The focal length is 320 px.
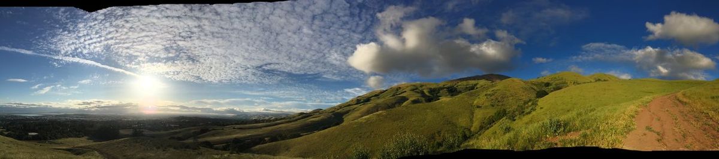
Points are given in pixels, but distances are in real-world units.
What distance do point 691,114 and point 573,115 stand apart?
17.5 m

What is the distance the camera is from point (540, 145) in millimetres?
38125

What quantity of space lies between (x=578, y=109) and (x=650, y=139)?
4894 centimetres

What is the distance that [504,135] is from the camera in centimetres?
6153

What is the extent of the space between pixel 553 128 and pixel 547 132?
90 centimetres

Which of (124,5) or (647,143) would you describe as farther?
(647,143)

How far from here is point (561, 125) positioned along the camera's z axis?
138 feet

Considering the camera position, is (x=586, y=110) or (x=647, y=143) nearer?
(x=647, y=143)

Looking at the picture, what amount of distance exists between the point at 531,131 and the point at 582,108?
31460mm

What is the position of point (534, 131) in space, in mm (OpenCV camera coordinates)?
(25069, 7525, 45656)

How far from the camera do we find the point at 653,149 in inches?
1033

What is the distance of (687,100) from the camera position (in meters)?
40.9

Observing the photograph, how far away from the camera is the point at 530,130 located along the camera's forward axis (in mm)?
47500

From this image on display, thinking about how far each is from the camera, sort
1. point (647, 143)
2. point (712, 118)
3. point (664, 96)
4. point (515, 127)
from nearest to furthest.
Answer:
point (647, 143) → point (712, 118) → point (664, 96) → point (515, 127)

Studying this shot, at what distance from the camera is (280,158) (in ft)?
254

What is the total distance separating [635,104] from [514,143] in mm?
16092

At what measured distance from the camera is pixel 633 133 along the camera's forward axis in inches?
1179

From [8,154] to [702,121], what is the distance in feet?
409

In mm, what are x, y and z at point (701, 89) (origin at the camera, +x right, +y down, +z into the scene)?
(49015, 1501, 45531)

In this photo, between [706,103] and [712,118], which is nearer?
[712,118]

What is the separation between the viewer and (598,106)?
66.8m

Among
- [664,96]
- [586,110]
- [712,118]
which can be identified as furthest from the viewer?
[586,110]

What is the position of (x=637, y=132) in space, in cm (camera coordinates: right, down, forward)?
(2611, 503, 2984)
